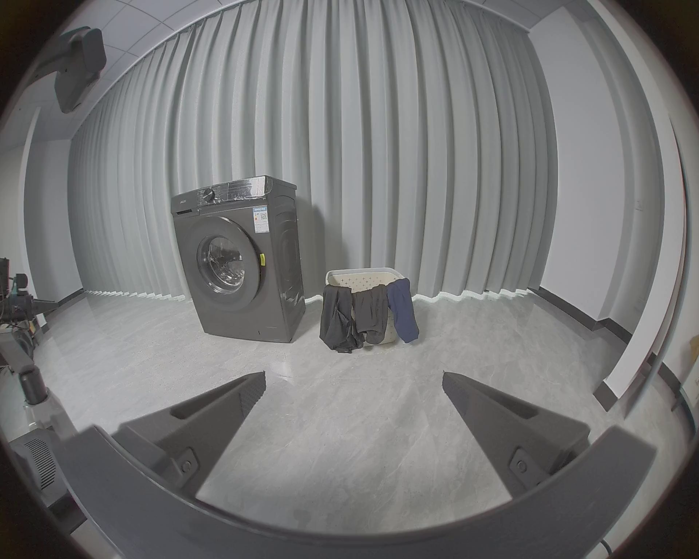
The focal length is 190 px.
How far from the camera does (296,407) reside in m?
0.63

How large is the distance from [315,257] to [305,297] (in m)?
0.32

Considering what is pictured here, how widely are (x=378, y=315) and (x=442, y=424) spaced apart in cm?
50.9

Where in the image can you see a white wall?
(604, 182)

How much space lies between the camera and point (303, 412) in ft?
2.02

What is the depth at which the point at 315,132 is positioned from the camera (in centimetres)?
107.3

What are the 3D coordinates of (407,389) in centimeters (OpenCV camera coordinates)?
(24.1, 45.8, 70.4)

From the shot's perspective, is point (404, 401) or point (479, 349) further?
point (479, 349)

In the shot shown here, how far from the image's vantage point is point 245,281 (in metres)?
0.82

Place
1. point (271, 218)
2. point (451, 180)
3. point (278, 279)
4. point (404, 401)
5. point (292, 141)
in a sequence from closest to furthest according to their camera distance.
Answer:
1. point (404, 401)
2. point (271, 218)
3. point (278, 279)
4. point (292, 141)
5. point (451, 180)

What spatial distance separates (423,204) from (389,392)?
1188mm

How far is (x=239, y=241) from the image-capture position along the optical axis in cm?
75.1

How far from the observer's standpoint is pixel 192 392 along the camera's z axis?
2.023 feet

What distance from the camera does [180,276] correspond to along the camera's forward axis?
1.39m

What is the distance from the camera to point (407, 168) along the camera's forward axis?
3.795ft

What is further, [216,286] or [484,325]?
[484,325]

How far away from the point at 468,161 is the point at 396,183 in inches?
22.77

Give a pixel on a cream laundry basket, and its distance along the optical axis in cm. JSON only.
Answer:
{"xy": [357, 278], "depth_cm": 108.6}

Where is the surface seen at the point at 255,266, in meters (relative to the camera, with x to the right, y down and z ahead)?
(-0.412, -0.055, 0.780)
